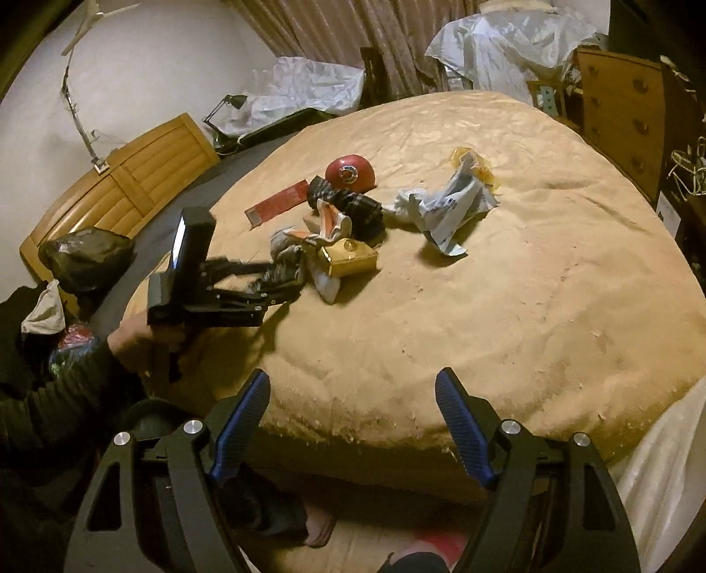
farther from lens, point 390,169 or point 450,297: point 390,169
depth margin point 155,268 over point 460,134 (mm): 95
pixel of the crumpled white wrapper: 445,207
